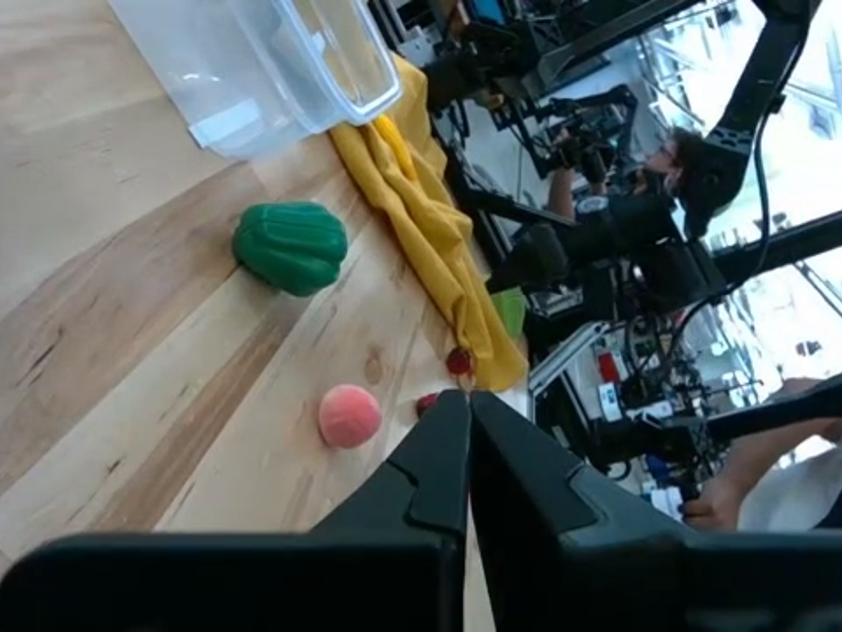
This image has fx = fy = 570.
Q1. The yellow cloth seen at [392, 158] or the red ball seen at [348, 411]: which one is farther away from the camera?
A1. The yellow cloth sits farther back.

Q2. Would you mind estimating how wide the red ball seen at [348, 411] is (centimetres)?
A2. 3.2 cm

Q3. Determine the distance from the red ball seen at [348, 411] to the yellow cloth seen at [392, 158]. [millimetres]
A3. Somewhere around 270 mm.

